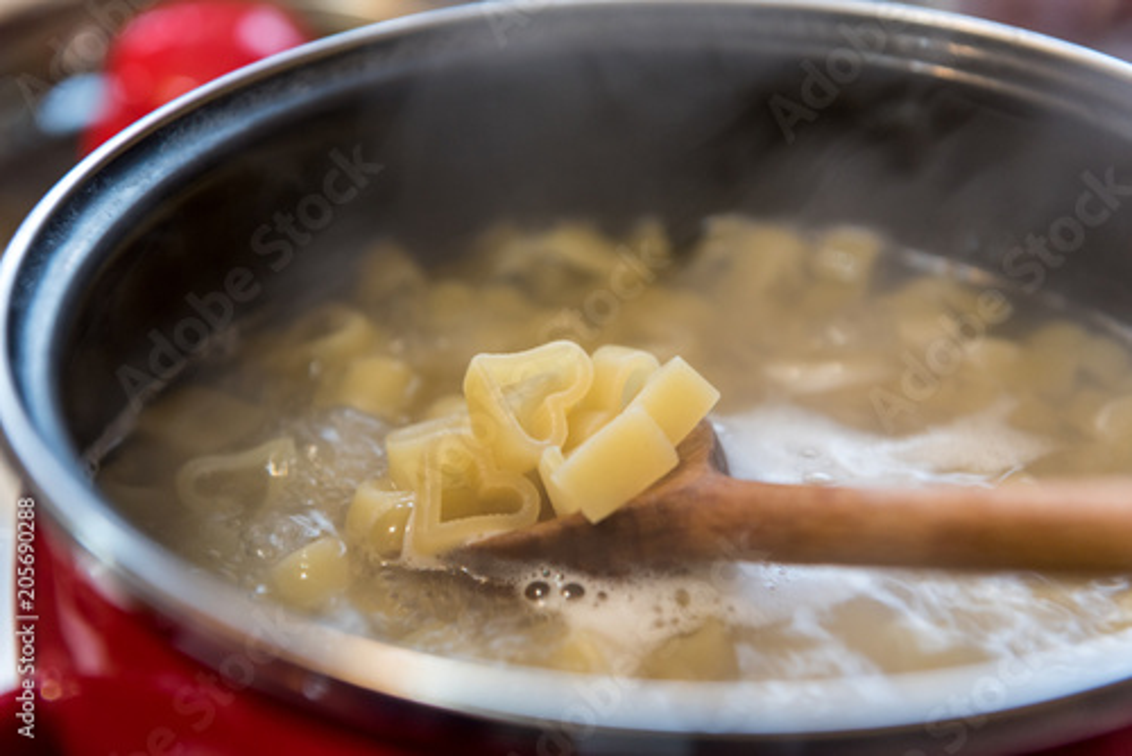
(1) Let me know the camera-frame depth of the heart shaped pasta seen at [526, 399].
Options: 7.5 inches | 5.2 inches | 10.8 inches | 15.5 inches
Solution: 10.8 inches
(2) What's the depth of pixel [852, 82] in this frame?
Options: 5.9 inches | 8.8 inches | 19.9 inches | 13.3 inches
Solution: 13.3 inches
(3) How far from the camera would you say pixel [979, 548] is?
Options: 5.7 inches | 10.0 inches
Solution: 10.0 inches
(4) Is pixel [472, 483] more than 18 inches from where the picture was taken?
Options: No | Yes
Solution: No
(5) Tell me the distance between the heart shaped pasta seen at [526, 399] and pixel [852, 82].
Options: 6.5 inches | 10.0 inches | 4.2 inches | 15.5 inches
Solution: 4.2 inches
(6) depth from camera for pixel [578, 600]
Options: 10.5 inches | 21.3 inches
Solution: 10.5 inches
